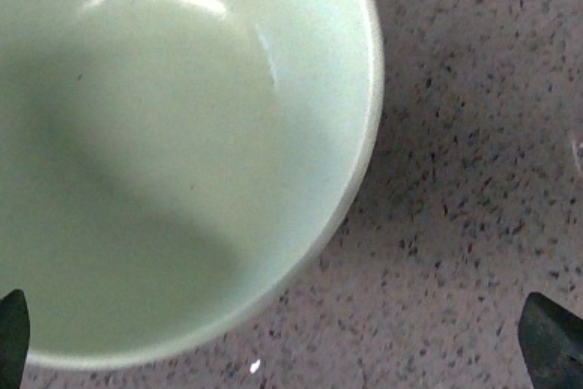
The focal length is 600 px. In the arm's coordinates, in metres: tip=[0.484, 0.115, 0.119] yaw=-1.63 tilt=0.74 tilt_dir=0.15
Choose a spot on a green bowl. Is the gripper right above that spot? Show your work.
Green bowl: at (108, 90)
Where the gripper would land: (270, 303)
Error right in the image ≈ -0.056 m
Error up in the image ≈ 0.066 m
Image right, in the arm's axes = (cos(yaw), sin(yaw)) = (cos(-1.63), sin(-1.63)) = (-0.059, -0.998)
Image up, in the arm's axes = (-sin(yaw), cos(yaw)) = (0.998, -0.059)
Move = error right × image right + error up × image up = -0.056 × (-0.059, -0.998) + 0.066 × (0.998, -0.059) = (0.069, 0.052) m
New position = tip + move = (0.484, 0.115) + (0.069, 0.052) = (0.553, 0.167) m
Distance to move = √(0.069² + 0.052²) = 0.086 m
Lined up (within 0.02 m)? 0.086 ≥ 0.02, so no
